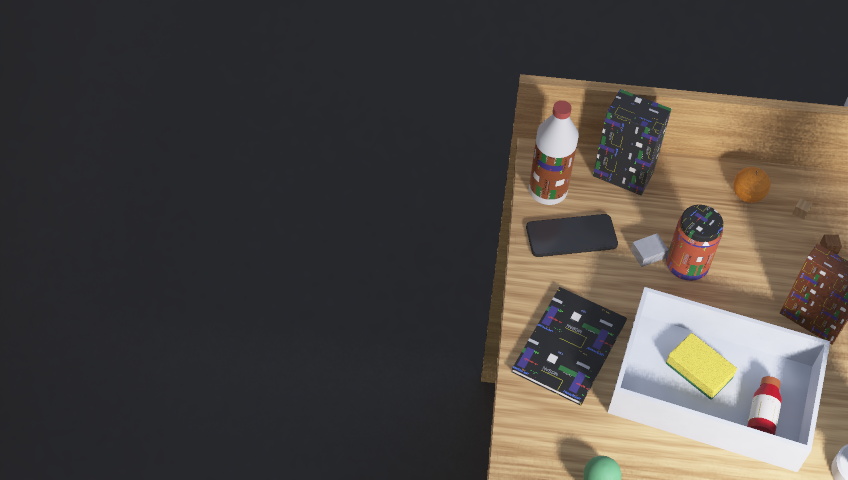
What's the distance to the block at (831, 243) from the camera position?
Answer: It's roughly 210 centimetres from the lens.
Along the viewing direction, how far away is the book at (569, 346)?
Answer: It's 199 centimetres away.
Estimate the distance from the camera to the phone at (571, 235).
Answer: 212 centimetres.
